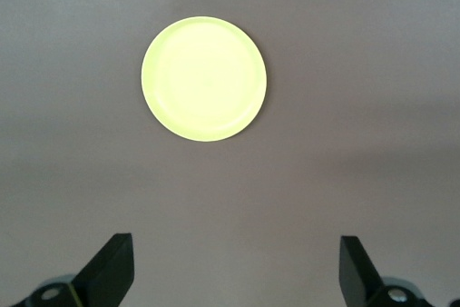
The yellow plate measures 184 mm across.
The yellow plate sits 524 mm from the camera.
